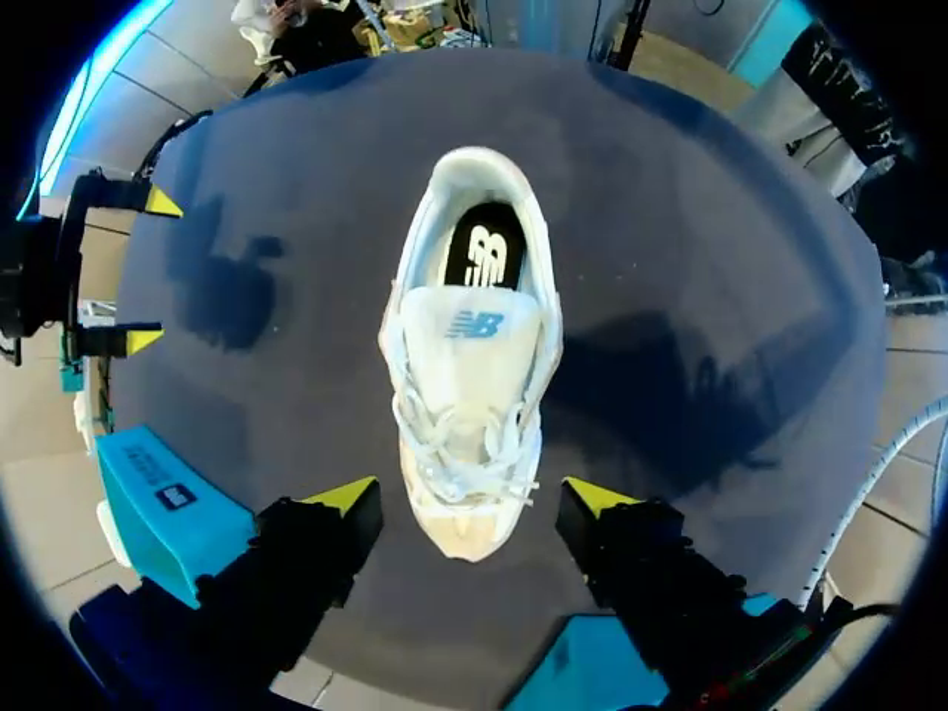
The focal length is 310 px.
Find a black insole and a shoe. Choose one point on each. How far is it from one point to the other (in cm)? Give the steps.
Black insole: pixel (479, 236), depth ≈ 18.8 cm
Shoe: pixel (471, 325), depth ≈ 15.3 cm
Offset across the image ≈ 6.2 cm
Depth offset = 18.8 - 15.3 = 3.5 cm
Distance = √(offset across the image² + depth offset²) = √(6.2² + 3.5²) = 7.1 cm
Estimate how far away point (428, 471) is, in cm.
16.7
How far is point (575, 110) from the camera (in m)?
0.235
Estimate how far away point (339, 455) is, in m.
0.279
